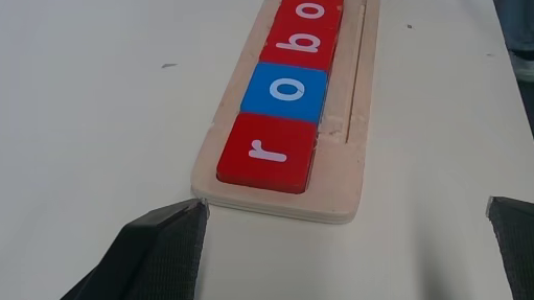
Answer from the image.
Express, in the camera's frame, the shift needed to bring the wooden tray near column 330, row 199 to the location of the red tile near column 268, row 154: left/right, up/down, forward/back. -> Left 1.0 in, up 0.7 in and forward 0.1 in.
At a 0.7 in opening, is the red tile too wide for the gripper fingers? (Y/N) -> Y.
